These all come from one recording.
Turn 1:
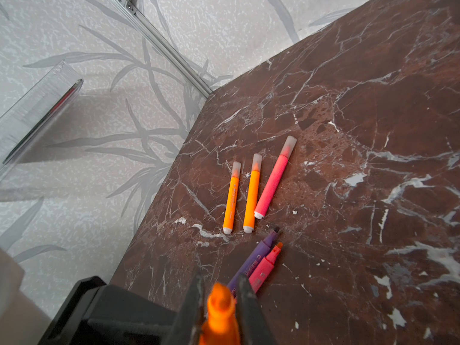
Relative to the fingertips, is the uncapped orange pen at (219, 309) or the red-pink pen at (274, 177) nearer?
uncapped orange pen

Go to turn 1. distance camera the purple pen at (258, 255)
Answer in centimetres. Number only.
25.7

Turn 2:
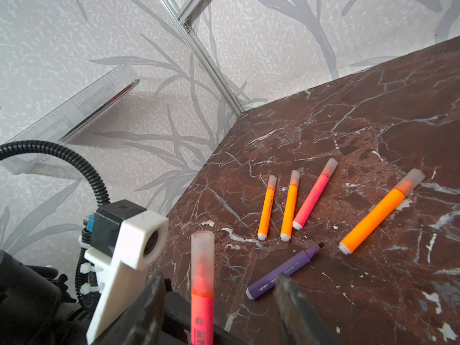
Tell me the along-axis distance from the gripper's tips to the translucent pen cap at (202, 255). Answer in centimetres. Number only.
3.3

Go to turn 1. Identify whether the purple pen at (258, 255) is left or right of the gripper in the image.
right

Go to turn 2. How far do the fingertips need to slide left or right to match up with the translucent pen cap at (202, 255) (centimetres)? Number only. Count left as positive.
+0.8

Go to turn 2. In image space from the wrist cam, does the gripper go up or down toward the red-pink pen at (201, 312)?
down

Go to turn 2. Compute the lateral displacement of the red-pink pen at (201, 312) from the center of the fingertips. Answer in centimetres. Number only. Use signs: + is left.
+0.9

